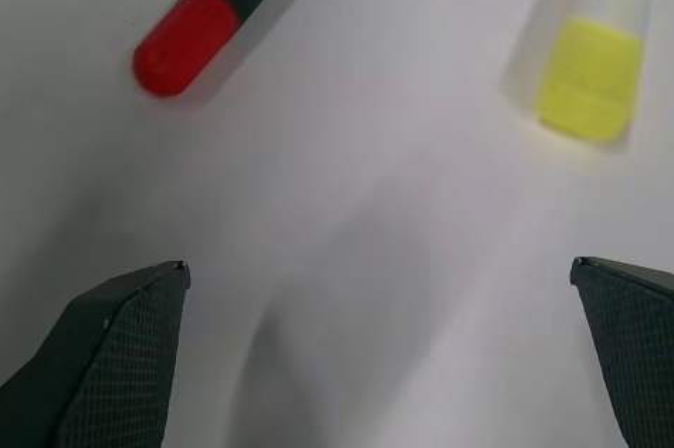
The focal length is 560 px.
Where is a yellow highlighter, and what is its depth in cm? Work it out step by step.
Position in the image: (586, 101)
Opposite edges: (569, 19), (641, 40)
Size in pixels = sqrt((641 - 569)^2 + (40 - 19)^2) = 75 px
Real size: about 2.1 cm
Distance from the camera = focal length * real size / size in pixels = 560 * 2.1 / 75 = 15.7 cm
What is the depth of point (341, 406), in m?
0.12
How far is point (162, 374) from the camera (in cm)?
8.5
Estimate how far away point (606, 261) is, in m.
0.10
